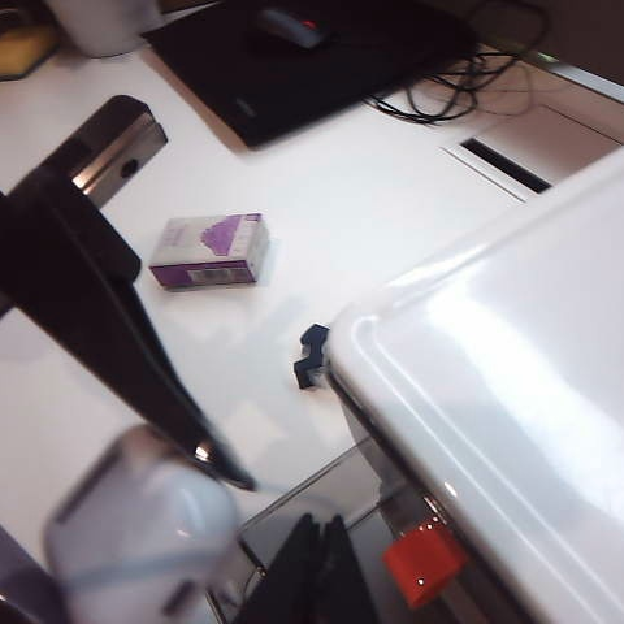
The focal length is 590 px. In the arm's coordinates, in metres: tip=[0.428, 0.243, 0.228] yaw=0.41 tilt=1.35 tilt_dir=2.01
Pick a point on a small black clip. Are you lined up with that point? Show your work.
Small black clip: pixel (310, 363)
Where the gripper would land if lowered straight down: (352, 621)
Offset right in the image ≈ -0.054 m
Offset up in the image ≈ 0.187 m
Image right, in the arm's axes = (cos(yaw), sin(yaw)) = (cos(0.41), sin(0.41)) = (0.917, 0.399)
Image up, in the arm's axes = (-sin(yaw), cos(yaw)) = (-0.399, 0.917)
Move = offset right * image right + offset up * image up = -0.054 * (0.917, 0.399) + 0.187 * (-0.399, 0.917) = (-0.124, 0.150) m
Target = tip + move = (0.428, 0.243) + (-0.124, 0.150) = (0.304, 0.393) m
Length of the move = sqrt((-0.124)^2 + 0.150^2) = 0.195 m
Lined up (within 0.02 m)? 0.195 >= 0.02, so no
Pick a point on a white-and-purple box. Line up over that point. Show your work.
White-and-purple box: pixel (203, 250)
Where the gripper would land if lowered straight down: (352, 621)
Offset right in the image ≈ -0.140 m
Offset up in the image ≈ 0.290 m
Image right, in the arm's axes = (cos(yaw), sin(yaw)) = (cos(0.41), sin(0.41)) = (0.917, 0.399)
Image up, in the arm's axes = (-sin(yaw), cos(yaw)) = (-0.399, 0.917)
Move = offset right * image right + offset up * image up = -0.140 * (0.917, 0.399) + 0.290 * (-0.399, 0.917) = (-0.244, 0.210) m
Target = tip + move = (0.428, 0.243) + (-0.244, 0.210) = (0.184, 0.453) m
Length of the move = sqrt((-0.244)^2 + 0.210^2) = 0.322 m
Lined up already (within 0.02 m)? 0.322 >= 0.02, so no
